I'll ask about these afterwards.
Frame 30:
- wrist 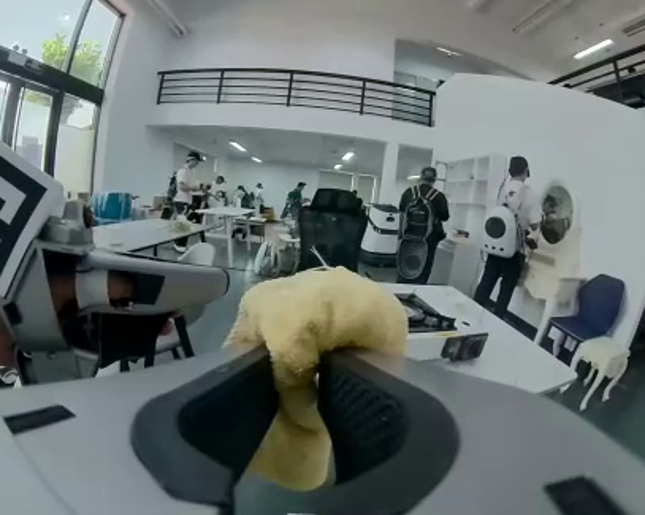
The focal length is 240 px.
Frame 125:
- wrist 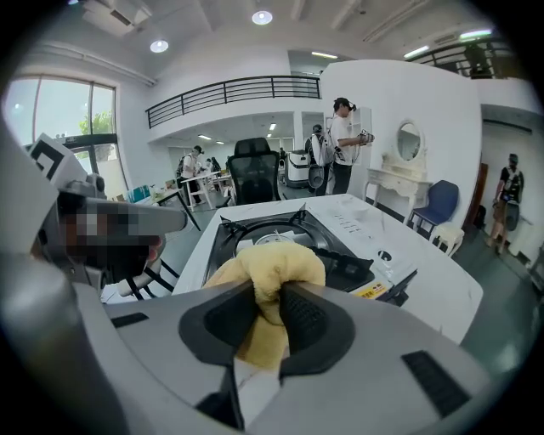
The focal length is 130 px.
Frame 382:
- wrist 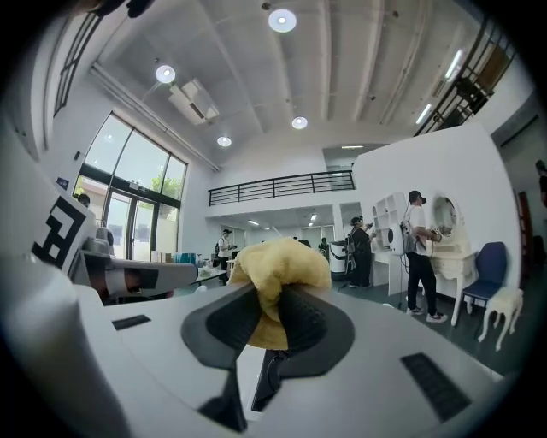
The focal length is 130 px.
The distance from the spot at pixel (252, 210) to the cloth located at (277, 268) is 483.0 centimetres.
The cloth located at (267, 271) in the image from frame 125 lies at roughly 9.3 centimetres from the camera.
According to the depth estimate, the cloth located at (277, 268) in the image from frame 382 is 9.3 centimetres from the camera.
